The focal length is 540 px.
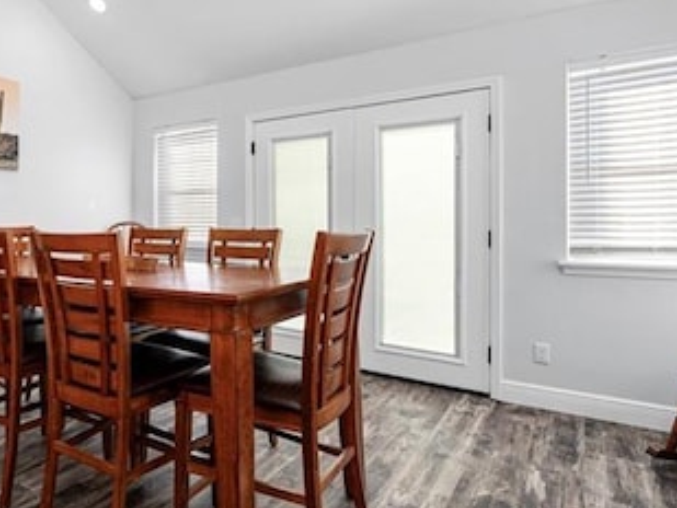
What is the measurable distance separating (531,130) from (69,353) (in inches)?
114

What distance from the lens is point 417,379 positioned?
12.9 feet

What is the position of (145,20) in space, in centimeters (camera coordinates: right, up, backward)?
(-154, 186, -393)

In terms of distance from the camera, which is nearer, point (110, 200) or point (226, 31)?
point (226, 31)

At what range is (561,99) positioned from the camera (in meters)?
3.45

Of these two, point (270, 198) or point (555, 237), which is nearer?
point (555, 237)

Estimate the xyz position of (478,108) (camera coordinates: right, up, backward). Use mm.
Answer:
(812, 926, -3614)

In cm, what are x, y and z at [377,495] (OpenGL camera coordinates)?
(12, -98, -236)

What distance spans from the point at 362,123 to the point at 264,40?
3.23 feet

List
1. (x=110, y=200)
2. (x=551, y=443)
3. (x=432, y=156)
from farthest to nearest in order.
(x=110, y=200), (x=432, y=156), (x=551, y=443)

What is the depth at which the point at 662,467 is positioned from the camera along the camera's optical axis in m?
2.89

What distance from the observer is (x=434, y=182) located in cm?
379

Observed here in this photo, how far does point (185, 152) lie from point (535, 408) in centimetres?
334

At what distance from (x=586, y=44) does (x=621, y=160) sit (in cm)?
68

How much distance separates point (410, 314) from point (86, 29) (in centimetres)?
348

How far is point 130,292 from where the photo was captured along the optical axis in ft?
5.31

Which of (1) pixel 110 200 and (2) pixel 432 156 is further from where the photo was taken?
(1) pixel 110 200

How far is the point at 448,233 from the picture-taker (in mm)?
3783

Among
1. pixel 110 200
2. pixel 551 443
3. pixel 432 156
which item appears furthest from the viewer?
pixel 110 200

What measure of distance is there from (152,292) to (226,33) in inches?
118

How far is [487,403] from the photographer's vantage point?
142 inches

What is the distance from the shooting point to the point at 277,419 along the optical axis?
1709mm

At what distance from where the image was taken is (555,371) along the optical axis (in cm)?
357
